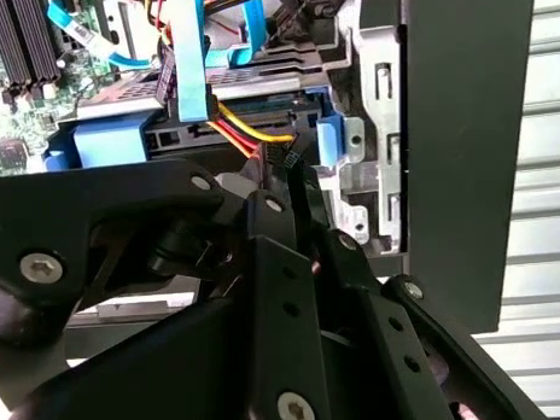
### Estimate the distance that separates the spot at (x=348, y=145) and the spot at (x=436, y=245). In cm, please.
4.8cm

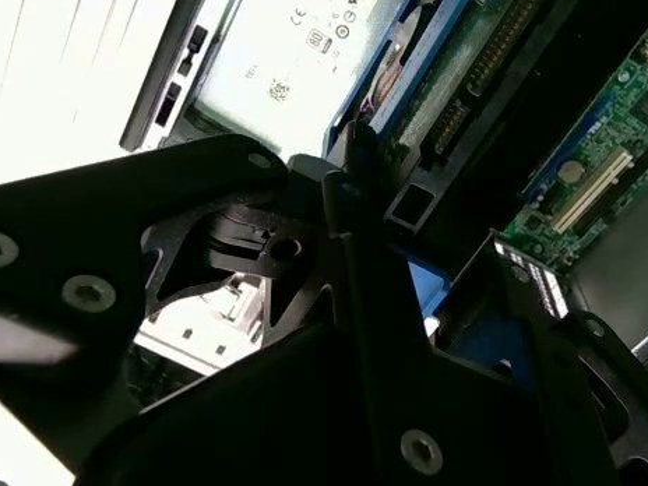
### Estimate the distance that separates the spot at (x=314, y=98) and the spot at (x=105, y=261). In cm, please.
23.1cm

